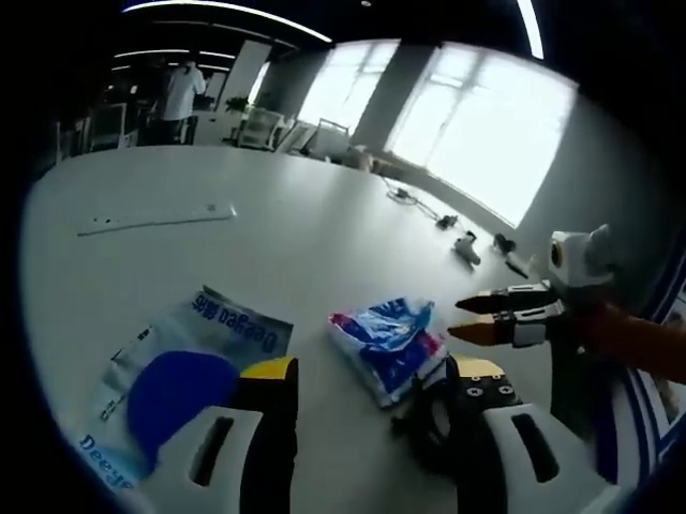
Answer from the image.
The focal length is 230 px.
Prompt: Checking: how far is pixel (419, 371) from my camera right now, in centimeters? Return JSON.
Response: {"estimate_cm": 21.8}

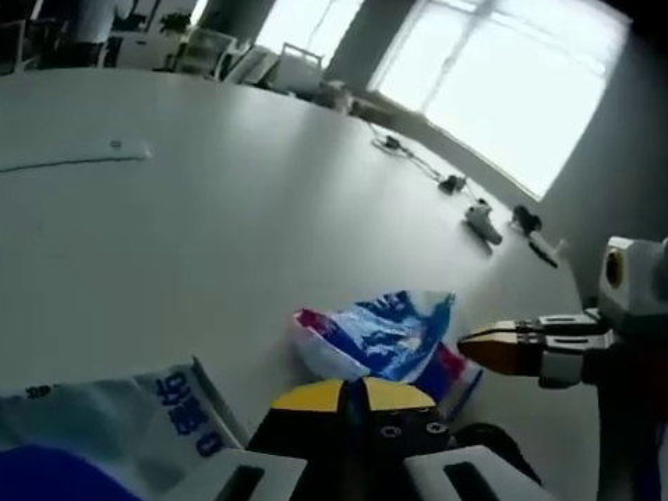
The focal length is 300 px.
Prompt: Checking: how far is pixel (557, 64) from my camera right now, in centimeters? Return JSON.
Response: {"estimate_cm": 132.6}

